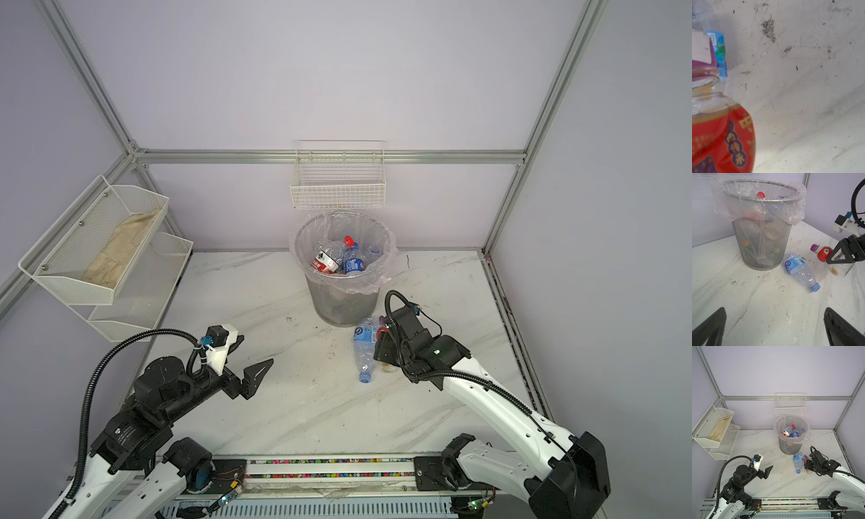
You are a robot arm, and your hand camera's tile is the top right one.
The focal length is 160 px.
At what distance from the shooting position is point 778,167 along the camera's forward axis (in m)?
0.196

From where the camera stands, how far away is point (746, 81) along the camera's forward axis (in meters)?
0.204

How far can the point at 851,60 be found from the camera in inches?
8.23

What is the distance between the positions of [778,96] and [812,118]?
0.044 metres

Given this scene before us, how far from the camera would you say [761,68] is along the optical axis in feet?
0.676

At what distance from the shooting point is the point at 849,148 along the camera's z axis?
7.91 inches

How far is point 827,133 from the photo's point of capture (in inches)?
7.94

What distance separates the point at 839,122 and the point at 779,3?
0.145 m

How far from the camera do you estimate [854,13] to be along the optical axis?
0.213 metres

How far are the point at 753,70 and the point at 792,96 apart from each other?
0.178ft

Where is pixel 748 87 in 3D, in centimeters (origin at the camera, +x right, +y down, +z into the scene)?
(-3.8, 0.1, 20.3)

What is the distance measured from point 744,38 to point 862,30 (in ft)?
0.404

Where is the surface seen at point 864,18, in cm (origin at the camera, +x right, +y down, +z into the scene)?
(8.1, -6.3, 21.3)

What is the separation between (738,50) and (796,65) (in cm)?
7.2

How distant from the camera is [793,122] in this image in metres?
0.201

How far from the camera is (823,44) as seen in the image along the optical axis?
21.0 cm

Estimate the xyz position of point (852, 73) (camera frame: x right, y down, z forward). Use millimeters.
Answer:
(72, -11, 208)

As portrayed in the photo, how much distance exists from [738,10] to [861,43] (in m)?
0.141
